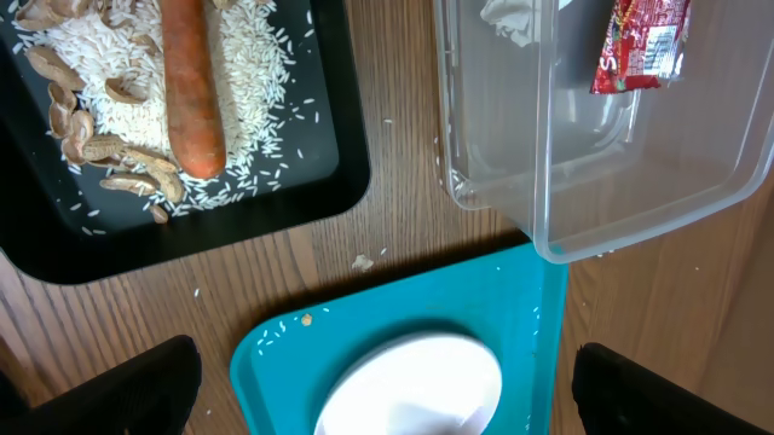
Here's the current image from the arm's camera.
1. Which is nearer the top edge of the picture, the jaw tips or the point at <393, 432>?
The jaw tips
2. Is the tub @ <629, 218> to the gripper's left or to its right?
Right
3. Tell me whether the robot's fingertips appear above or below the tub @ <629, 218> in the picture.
Below
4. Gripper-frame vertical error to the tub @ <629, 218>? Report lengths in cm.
3.7 centimeters down
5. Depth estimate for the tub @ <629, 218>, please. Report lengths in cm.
24.9 centimeters
